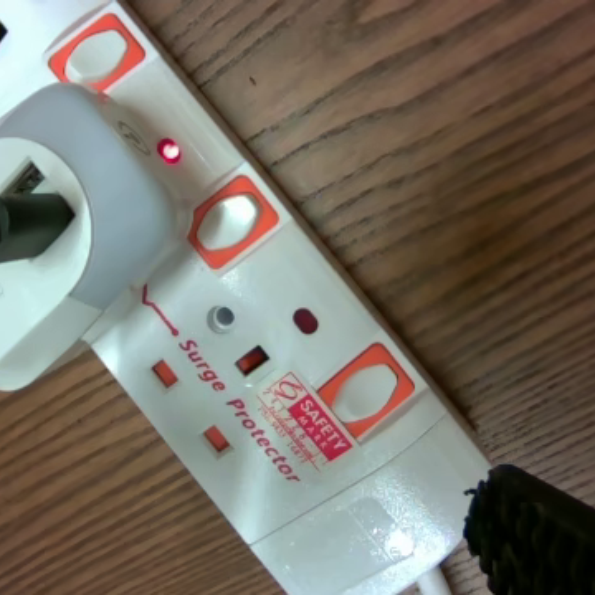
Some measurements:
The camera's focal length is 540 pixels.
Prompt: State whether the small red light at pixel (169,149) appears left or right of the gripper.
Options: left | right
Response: left

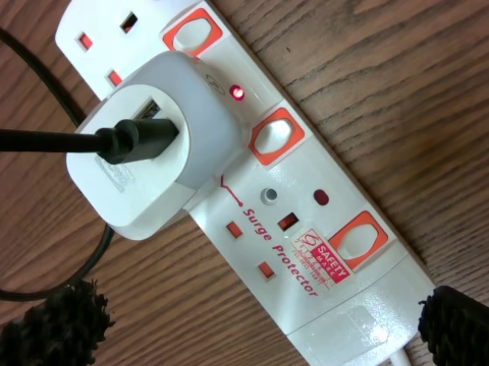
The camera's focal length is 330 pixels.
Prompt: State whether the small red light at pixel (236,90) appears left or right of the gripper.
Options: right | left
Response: left

